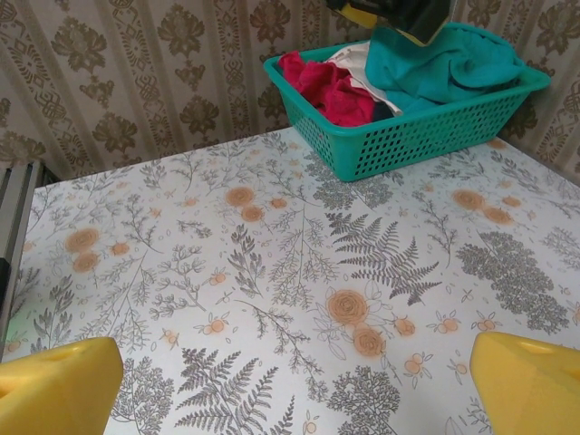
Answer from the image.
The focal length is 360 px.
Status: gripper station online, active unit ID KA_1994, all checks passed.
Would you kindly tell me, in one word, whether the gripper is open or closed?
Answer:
Open
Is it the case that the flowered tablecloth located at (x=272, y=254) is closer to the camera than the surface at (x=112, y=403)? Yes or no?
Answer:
No
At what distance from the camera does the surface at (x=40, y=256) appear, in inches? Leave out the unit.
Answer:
16.3
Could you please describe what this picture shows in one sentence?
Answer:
A teal plastic basket filled with red, white and teal cloth items sits on a surface covered with a floral and fern print, in front of a patterned wall, with yellow gripper fingers at the lower edges.
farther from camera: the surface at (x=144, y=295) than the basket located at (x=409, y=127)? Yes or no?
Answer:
No
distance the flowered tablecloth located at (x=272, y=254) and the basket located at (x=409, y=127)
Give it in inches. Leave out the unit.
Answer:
9.0
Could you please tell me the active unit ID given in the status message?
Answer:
The unit ID is KA_1994.
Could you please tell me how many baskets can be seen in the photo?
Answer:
There is one basket in the photo.
